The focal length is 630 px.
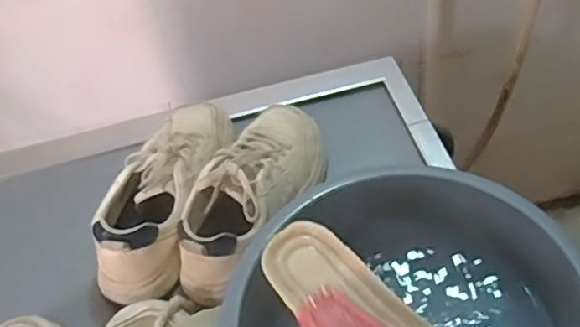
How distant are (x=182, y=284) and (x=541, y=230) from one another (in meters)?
0.342

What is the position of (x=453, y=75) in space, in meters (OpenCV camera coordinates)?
(0.314, -0.170, 1.177)

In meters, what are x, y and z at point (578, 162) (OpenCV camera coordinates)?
(0.774, -0.003, 1.622)

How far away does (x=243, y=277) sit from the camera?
1.684 feet

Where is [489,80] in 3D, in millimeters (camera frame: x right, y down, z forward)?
(384, -160, 1173)

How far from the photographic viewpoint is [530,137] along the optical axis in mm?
1570

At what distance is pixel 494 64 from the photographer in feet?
3.797

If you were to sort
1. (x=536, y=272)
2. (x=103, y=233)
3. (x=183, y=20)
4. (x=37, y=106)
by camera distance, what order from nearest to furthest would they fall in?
(x=536, y=272) < (x=103, y=233) < (x=183, y=20) < (x=37, y=106)

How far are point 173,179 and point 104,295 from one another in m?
0.133

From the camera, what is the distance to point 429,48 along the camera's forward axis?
1.150m

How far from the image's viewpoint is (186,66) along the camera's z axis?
107.8cm

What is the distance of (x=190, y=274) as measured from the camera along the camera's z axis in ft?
2.040

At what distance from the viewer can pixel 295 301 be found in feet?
1.525

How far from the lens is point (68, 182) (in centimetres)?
74.9

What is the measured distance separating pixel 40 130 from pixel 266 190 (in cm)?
67.7

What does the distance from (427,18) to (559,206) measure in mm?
760

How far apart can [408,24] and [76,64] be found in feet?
1.913

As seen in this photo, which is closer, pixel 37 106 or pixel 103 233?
pixel 103 233

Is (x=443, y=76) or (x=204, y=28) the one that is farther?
(x=443, y=76)

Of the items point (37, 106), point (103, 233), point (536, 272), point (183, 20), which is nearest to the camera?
point (536, 272)

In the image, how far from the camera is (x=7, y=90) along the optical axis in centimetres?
110.5

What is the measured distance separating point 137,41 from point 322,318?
29.55 inches
